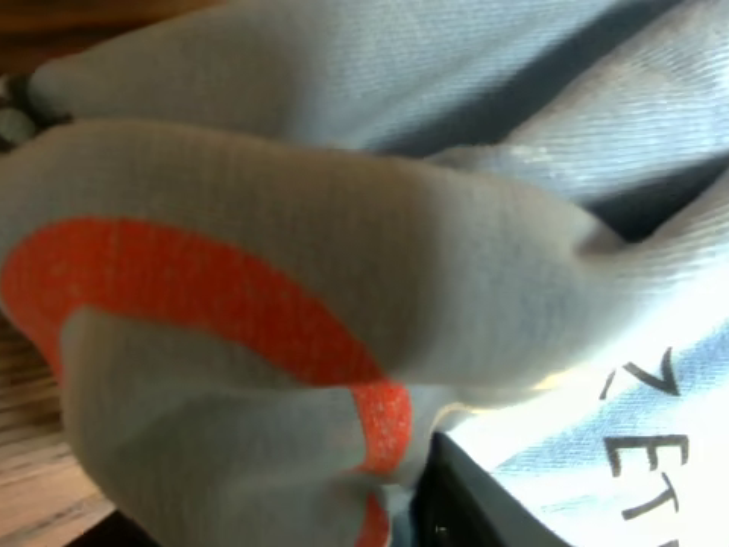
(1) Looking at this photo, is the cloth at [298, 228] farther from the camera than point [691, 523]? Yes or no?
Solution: No
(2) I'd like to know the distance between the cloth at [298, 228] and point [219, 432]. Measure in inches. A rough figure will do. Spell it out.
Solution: One inch
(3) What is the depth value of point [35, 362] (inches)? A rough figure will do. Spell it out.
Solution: Three inches
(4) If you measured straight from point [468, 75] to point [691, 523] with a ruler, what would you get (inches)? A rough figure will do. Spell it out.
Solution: Five inches
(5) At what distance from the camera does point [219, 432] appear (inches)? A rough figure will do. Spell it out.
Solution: Two inches
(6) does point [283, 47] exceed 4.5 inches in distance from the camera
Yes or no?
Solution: No
